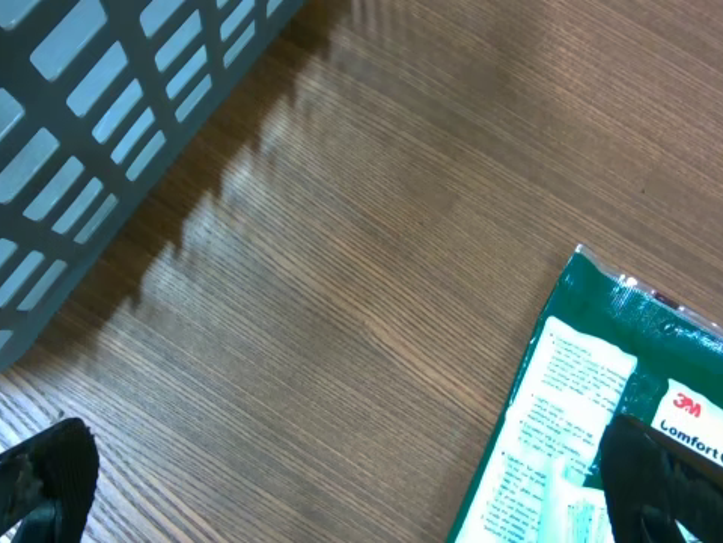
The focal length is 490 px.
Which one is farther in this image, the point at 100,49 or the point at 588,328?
the point at 588,328

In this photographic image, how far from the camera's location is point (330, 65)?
0.30m

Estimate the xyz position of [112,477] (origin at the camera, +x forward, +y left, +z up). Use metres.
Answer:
(0.243, 0.126, -0.104)

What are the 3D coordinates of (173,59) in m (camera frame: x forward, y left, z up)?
(0.198, 0.077, 0.087)

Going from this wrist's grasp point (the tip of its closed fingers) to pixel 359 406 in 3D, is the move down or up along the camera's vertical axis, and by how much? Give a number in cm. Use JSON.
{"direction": "down", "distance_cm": 3.8}

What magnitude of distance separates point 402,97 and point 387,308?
13.3 cm

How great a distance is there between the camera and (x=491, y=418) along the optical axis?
26.6 centimetres

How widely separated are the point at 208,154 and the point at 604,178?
0.24 metres

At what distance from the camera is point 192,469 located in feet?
0.81

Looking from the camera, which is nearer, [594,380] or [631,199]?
[594,380]

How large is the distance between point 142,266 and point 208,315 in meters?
0.05

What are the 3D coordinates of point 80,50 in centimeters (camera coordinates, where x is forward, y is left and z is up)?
(14.8, 8.6, 6.8)

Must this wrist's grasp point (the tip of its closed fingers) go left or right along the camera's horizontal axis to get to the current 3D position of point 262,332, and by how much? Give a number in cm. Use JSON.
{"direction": "left", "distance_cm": 5.1}

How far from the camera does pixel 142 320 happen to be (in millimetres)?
261

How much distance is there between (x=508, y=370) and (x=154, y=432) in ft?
0.63

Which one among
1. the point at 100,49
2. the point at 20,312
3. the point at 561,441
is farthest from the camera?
the point at 561,441

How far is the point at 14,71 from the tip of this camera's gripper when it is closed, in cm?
13.2

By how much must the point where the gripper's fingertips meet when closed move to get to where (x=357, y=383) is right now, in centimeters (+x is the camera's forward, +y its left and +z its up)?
(16.8, 0.0, -2.6)

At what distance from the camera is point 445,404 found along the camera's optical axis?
0.27m

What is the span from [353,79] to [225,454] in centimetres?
23.0

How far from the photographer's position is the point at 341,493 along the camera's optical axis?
25.1cm

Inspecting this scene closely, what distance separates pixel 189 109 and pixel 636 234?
0.27m

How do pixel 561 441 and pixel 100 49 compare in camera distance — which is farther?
pixel 561 441

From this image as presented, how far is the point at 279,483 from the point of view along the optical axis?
9.82 inches

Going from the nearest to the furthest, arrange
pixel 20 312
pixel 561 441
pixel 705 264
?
pixel 20 312, pixel 561 441, pixel 705 264

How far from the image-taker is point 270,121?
0.961ft

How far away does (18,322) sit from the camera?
20.8cm
